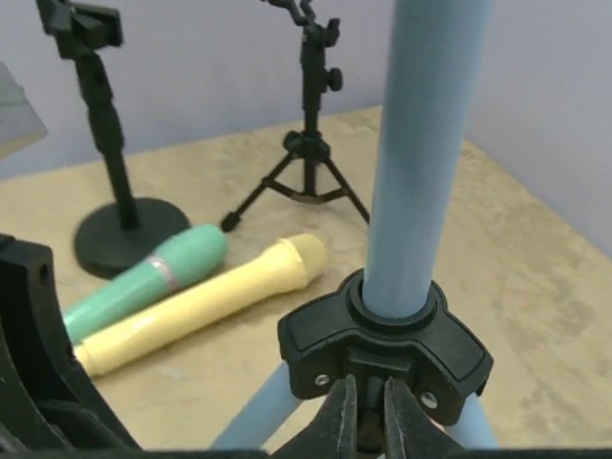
Which sits in front relative to the camera, pixel [232, 216] or pixel [230, 164]? Pixel [232, 216]
Of pixel [572, 395] and pixel [30, 166], is the latter farther from the camera? Yes
Compute the norm of the vector from pixel [158, 399] to pixel [230, 164]. Report lengths in centimetres. About 32.5 cm
what is the distance from camera to pixel [158, 399] minus the distance to pixel [318, 304]
Report lengths in centimetres. About 28.4 cm
